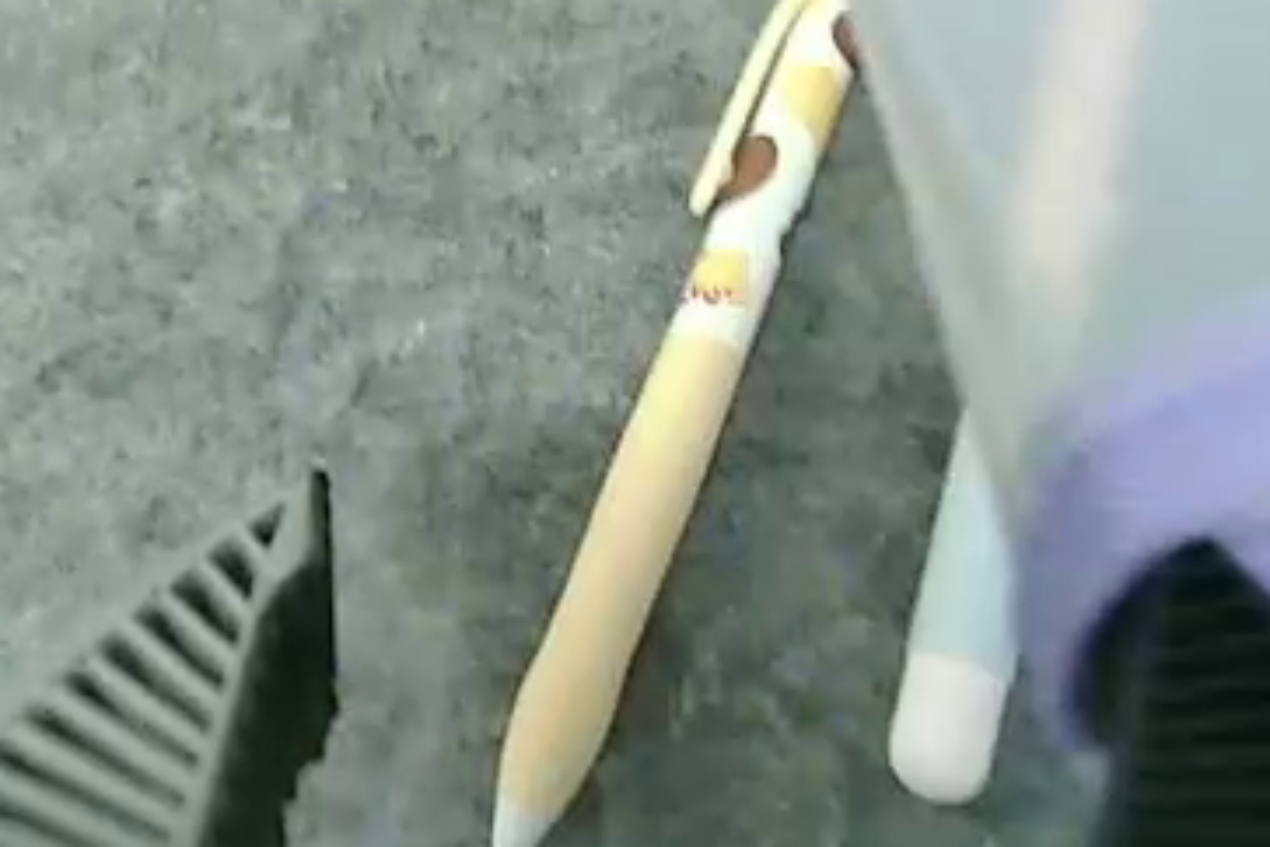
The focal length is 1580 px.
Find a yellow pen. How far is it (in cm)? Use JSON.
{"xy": [669, 474], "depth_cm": 20.0}
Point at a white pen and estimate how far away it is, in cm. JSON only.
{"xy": [956, 631], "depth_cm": 18.7}
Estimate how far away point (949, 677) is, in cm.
18.4
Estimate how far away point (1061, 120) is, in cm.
20.3
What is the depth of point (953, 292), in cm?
21.4
